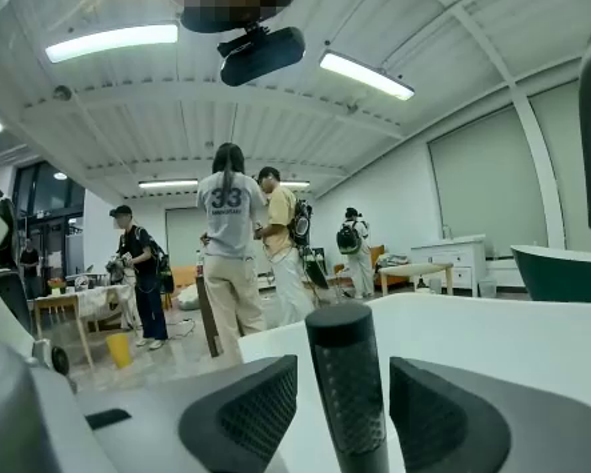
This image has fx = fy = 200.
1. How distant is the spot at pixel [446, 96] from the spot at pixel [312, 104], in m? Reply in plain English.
They're about 1.97 m apart.
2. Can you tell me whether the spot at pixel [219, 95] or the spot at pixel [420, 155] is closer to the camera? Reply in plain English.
The spot at pixel [219, 95] sits closer.
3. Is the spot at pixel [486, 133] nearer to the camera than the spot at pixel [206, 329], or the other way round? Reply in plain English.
That's the spot at pixel [206, 329].
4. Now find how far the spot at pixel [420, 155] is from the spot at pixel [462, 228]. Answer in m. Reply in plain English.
Looks like 1.51 m.
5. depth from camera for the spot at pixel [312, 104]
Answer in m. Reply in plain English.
It's roughly 2.50 m from the lens.
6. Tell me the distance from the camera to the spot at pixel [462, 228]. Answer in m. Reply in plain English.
Estimated at 2.46 m.
